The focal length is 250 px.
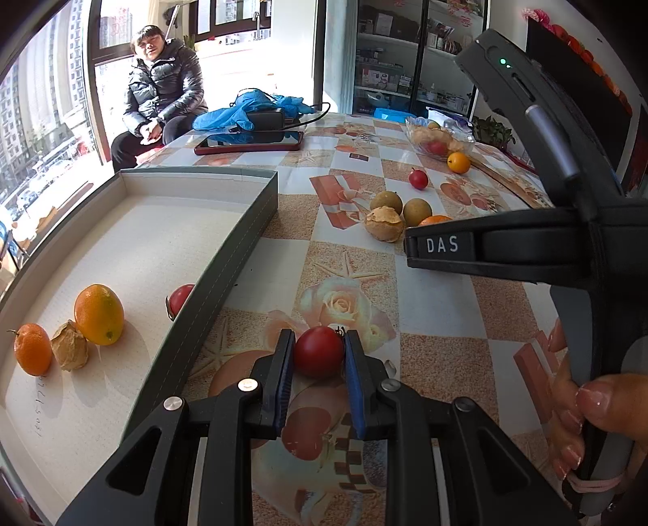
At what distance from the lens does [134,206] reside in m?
0.208

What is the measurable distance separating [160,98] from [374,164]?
1288 mm

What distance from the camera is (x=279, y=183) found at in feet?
0.797

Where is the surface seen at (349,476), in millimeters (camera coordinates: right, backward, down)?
(14, -83, 88)

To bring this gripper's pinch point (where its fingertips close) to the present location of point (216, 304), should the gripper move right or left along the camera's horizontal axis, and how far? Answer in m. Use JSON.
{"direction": "left", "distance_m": 0.056}

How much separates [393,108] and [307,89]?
2.269 feet

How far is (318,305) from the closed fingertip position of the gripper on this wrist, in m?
0.023

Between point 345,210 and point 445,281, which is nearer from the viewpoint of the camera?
point 445,281

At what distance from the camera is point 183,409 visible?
6.1 cm

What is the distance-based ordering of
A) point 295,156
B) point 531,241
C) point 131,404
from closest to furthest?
point 531,241
point 131,404
point 295,156

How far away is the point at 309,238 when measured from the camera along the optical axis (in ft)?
0.603

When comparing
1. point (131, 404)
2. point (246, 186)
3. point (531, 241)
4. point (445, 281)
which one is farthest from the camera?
point (246, 186)

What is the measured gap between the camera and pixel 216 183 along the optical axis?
202mm

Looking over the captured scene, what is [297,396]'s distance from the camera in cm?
10.9

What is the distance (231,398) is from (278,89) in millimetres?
1344

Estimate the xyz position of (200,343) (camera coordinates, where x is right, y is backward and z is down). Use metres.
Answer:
(-0.062, -0.118, 0.036)

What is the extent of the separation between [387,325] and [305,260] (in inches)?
2.73

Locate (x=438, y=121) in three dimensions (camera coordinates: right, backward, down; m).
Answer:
(0.806, -1.280, -1.035)

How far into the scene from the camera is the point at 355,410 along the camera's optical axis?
7.3 cm

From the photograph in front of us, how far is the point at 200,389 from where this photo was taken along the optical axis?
107 mm

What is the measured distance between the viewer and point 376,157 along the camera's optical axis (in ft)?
1.013

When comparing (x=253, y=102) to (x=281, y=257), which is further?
(x=253, y=102)

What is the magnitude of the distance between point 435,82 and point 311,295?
1982 mm

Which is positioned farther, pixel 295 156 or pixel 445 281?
pixel 295 156

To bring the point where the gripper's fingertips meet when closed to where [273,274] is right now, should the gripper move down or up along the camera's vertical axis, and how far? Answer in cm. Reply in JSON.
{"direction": "up", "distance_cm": 3.6}

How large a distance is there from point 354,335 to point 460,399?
57 millimetres

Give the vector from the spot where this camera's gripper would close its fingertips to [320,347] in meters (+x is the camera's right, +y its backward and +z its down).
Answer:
(0.001, 0.025, -0.004)
